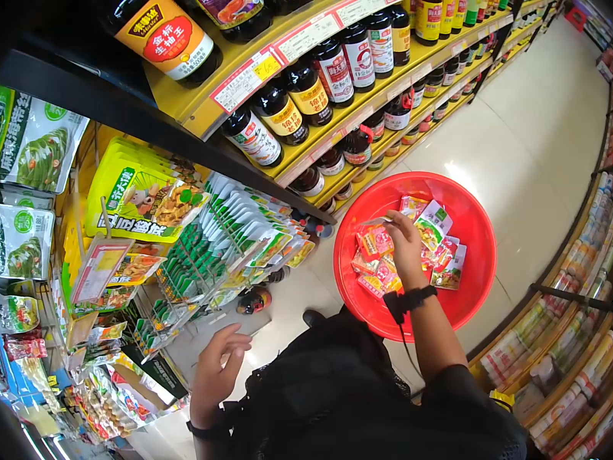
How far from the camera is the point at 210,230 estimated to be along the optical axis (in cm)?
46.1

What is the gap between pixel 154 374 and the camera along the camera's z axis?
0.519m

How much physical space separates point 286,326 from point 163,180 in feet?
4.106

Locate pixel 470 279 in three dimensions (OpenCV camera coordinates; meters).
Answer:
(0.588, 0.179, 0.686)

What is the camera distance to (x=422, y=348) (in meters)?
0.347

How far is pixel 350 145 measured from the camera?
663 mm

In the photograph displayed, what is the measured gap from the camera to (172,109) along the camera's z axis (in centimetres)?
23.3

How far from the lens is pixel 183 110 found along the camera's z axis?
0.227 meters

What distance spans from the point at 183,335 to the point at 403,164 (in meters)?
1.342

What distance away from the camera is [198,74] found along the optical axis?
21.5 centimetres

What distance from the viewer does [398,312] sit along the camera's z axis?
0.423 meters

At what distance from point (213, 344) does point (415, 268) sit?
372 mm

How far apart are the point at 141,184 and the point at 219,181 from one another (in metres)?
0.235

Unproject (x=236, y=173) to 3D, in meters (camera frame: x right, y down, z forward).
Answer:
(-0.117, -0.094, 0.375)

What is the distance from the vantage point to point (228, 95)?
234mm

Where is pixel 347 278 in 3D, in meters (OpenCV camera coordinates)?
(0.140, 0.167, 0.801)
